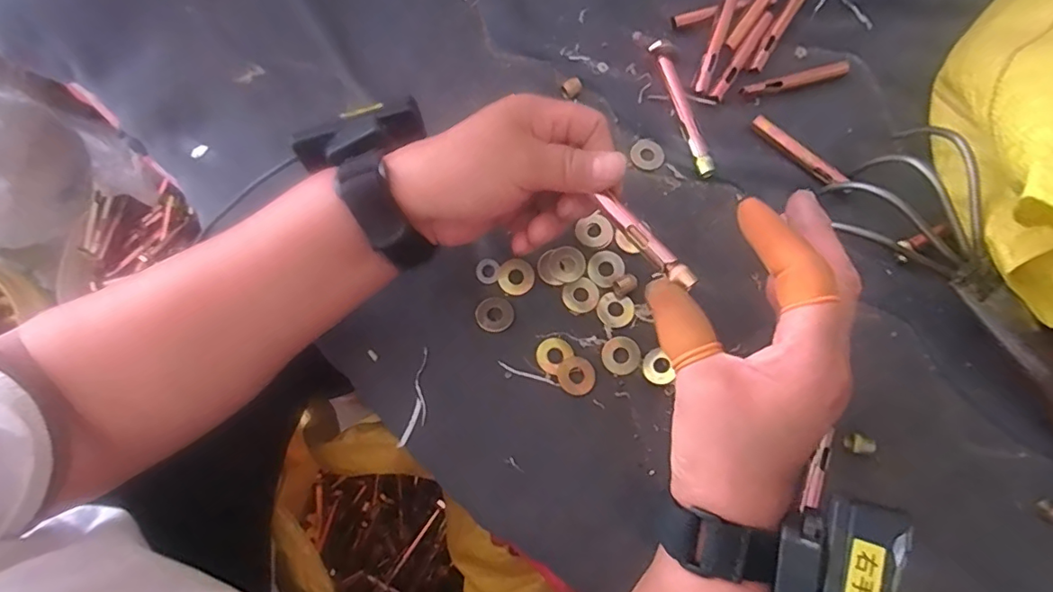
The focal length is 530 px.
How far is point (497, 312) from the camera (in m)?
0.34
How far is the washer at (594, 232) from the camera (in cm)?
35.9
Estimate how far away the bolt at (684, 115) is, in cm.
38.3
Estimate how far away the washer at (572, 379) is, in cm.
33.6
